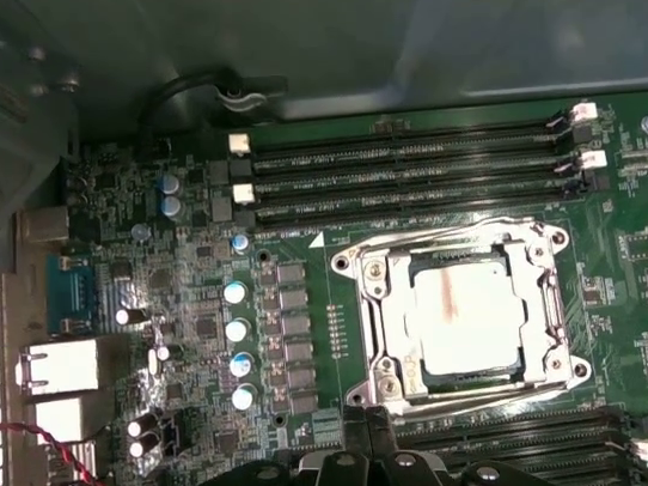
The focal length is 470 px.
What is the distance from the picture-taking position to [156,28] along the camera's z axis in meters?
0.137

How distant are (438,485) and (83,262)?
0.162 meters

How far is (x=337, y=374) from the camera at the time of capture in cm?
19.3

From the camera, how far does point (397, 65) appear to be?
0.173m

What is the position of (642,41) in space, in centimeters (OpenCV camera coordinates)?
(11.7, -7.4, 16.8)

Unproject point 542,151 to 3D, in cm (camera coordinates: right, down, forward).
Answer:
(9.5, -4.0, 20.2)

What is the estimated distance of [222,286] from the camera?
197mm

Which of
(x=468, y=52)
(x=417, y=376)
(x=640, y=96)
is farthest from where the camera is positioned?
(x=640, y=96)

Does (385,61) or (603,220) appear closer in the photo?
(385,61)

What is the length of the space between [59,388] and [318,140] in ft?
0.439

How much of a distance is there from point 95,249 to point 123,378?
0.177 feet

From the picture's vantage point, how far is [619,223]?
202mm

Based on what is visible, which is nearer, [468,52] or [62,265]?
[468,52]

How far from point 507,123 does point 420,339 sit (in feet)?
0.331

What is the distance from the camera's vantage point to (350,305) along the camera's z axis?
196 millimetres

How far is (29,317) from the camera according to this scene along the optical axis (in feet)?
0.563

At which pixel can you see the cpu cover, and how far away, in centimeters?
(542, 305), 19.1 centimeters

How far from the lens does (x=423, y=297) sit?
19.0cm
